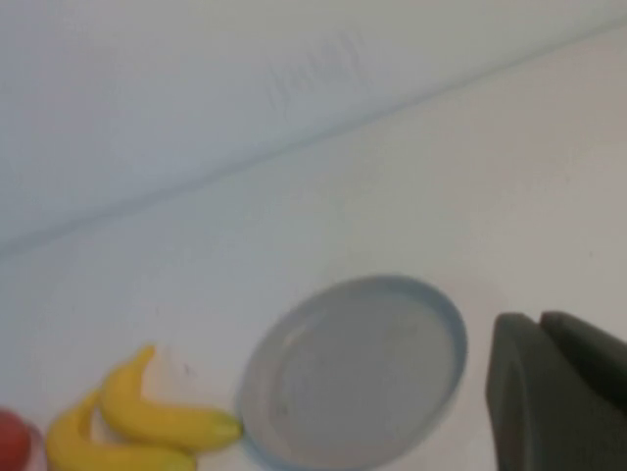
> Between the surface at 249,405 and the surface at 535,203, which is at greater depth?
The surface at 535,203
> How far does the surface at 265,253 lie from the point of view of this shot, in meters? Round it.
0.76 m
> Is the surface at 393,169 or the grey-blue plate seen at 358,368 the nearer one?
The grey-blue plate seen at 358,368
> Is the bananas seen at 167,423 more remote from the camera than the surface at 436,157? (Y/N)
N
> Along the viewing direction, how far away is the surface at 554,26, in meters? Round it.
0.83 m
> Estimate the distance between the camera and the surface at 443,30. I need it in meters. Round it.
0.82 m
